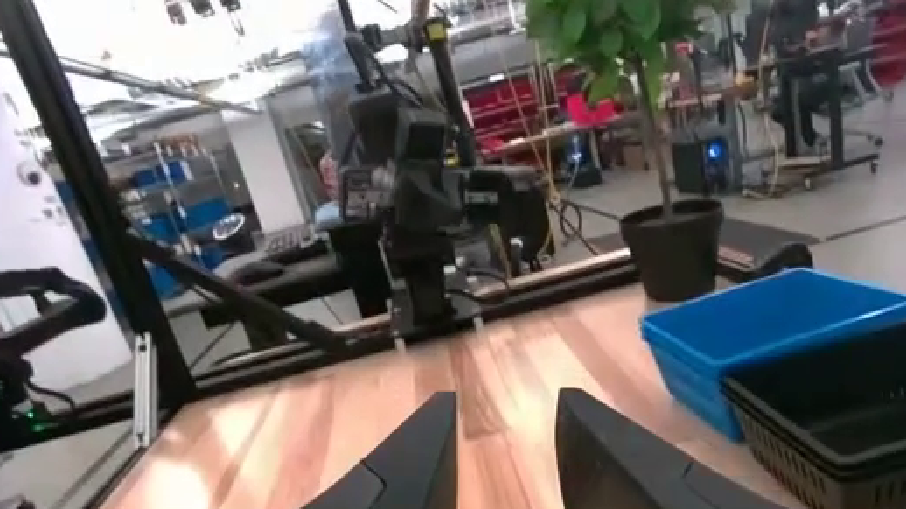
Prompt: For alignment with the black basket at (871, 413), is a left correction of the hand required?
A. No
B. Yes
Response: A

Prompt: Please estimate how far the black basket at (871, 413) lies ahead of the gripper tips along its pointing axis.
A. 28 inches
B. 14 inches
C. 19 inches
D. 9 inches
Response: D

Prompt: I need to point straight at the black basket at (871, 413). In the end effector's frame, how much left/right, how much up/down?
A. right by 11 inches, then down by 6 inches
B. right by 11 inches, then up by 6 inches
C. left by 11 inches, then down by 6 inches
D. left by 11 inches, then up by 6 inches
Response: A

